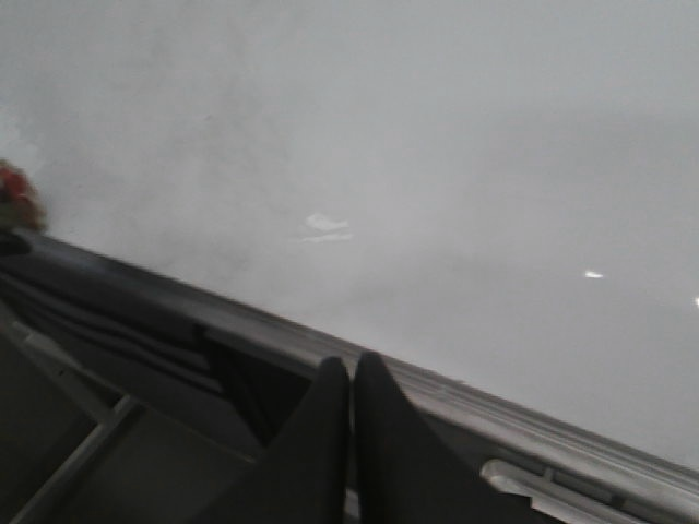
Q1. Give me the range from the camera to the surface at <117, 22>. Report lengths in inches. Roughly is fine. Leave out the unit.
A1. 13

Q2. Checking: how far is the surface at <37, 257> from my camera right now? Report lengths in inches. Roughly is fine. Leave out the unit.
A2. 15

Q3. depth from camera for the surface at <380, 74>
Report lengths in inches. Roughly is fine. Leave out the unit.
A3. 10

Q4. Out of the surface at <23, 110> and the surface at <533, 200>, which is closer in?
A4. surface at <533, 200>

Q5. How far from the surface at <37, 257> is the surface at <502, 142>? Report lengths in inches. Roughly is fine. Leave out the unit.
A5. 13

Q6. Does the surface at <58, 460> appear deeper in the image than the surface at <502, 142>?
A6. Yes

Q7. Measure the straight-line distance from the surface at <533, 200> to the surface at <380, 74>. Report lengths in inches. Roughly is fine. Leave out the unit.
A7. 4

